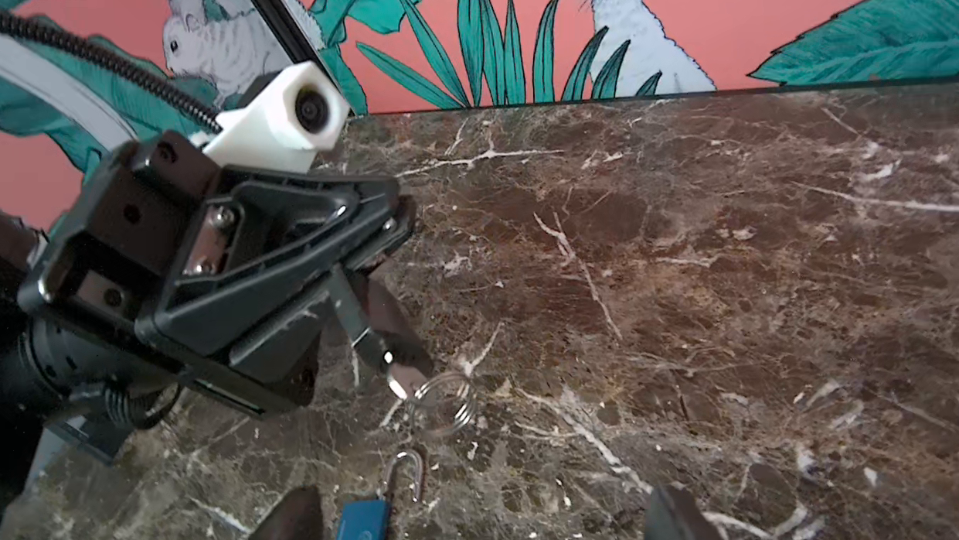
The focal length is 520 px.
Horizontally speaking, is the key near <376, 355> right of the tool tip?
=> no
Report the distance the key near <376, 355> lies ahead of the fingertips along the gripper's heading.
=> The key near <376, 355> is 2.0 inches ahead.
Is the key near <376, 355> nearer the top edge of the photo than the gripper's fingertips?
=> Yes.
